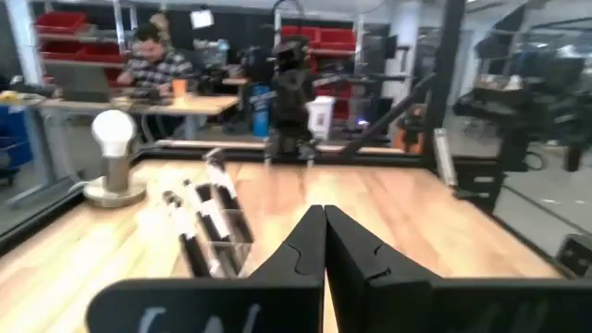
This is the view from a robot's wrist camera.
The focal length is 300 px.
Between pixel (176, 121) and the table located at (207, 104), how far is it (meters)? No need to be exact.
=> 0.3 meters
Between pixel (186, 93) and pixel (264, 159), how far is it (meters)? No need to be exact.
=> 1.8 meters
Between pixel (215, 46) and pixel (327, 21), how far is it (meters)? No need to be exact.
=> 1.5 meters
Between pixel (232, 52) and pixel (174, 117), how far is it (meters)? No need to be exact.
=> 1.8 meters
